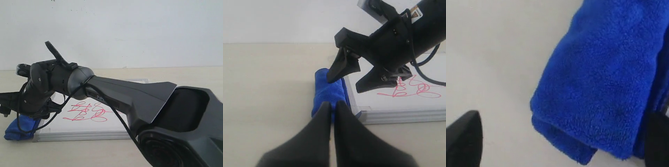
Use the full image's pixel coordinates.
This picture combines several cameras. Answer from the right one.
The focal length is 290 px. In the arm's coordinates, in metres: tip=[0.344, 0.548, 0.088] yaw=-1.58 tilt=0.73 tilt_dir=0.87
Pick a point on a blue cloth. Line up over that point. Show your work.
Blue cloth: pixel (627, 36)
Spot straight below the gripper: (618, 118)
Offset right in the picture ≈ 0.007 m
Offset up in the picture ≈ 0.045 m
Picture right, in the arm's axes = (cos(yaw), sin(yaw)) = (cos(-1.58), sin(-1.58)) = (-0.009, -1.000)
Picture up, in the arm's axes = (-sin(yaw), cos(yaw)) = (1.000, -0.009)
Move = offset right × picture right + offset up × picture up = 0.007 × (-0.009, -1.000) + 0.045 × (1.000, -0.009) = (0.045, -0.007) m
New position = tip + move = (0.344, 0.548) + (0.045, -0.007) = (0.389, 0.541) m
Length of the move = √(0.045² + (-0.007)²) = 0.046 m
Lined up already (within 0.02 m)? 0.046 ≥ 0.02, so no
